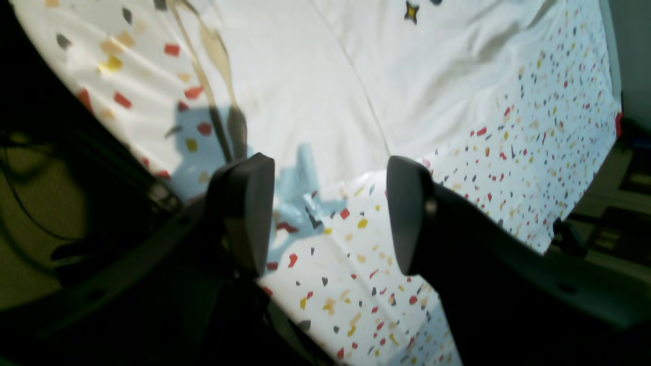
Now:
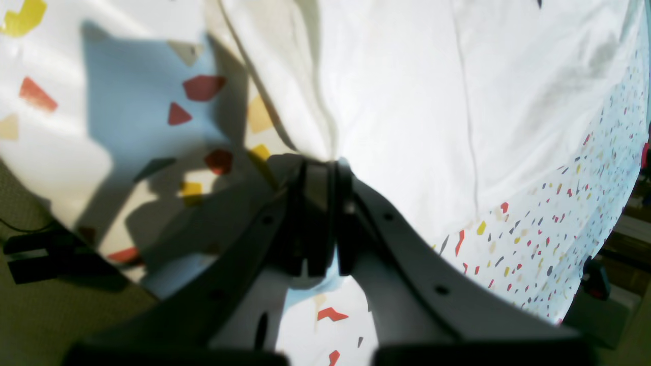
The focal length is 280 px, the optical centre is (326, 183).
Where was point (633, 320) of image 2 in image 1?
[623, 261]
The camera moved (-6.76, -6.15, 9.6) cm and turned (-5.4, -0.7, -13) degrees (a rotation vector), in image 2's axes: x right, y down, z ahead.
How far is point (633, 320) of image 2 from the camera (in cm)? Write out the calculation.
Same point in image 1: (623, 261)
Lens distortion: too large to triangulate
Depth by eye: about 120.8 cm
